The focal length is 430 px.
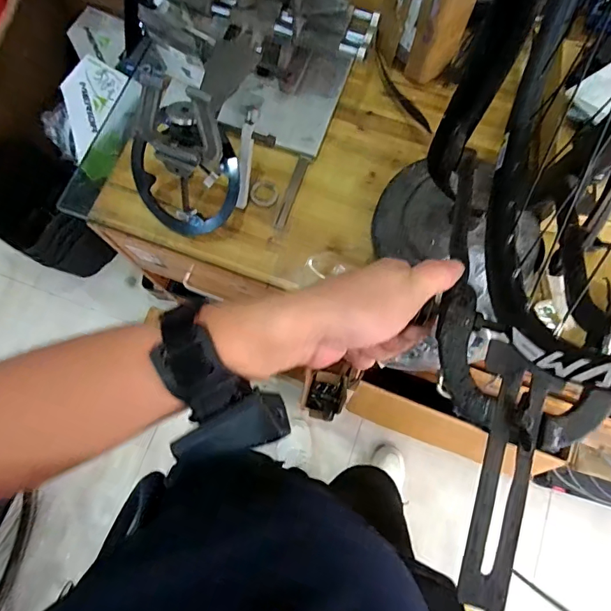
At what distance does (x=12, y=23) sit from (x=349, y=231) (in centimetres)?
131.9

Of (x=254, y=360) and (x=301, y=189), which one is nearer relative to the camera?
(x=254, y=360)

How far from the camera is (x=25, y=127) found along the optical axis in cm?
136.1

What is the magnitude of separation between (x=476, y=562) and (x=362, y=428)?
3.807ft

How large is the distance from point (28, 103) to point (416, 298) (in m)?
1.569

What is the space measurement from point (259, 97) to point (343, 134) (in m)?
0.160

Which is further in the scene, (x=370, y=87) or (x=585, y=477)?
(x=585, y=477)

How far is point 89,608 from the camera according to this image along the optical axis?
204 millimetres

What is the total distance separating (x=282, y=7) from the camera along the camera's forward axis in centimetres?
67.1

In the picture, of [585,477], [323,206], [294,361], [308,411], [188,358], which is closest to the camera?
[188,358]

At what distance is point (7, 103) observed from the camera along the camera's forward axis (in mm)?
1291

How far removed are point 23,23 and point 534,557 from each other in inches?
88.40

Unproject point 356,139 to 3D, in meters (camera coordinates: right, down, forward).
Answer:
(0.087, -0.284, 0.741)

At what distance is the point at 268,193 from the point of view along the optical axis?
71.0 centimetres

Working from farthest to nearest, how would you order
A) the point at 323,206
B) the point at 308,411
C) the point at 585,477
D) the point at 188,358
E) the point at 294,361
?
the point at 308,411 → the point at 585,477 → the point at 323,206 → the point at 294,361 → the point at 188,358

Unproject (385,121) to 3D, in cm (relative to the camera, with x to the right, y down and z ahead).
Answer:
(14.0, -32.2, 75.5)

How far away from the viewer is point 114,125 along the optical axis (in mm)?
1112

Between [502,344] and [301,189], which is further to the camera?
[301,189]

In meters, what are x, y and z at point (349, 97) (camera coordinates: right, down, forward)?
(0.077, -0.369, 0.764)

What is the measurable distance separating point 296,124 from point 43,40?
1173mm

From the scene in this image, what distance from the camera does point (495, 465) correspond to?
0.261m

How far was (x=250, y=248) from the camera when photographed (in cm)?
69.0

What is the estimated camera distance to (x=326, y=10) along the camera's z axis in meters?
0.604
